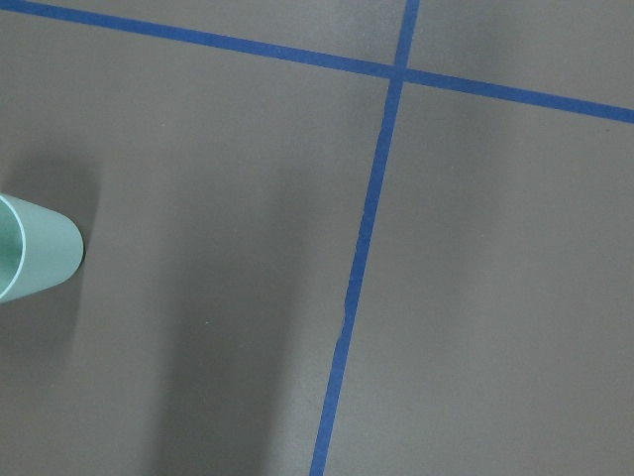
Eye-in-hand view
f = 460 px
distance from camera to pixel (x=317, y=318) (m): 0.344
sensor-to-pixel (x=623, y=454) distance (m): 0.331
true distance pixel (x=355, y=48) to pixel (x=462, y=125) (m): 0.100
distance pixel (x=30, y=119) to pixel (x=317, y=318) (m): 0.274
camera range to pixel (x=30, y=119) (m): 0.358
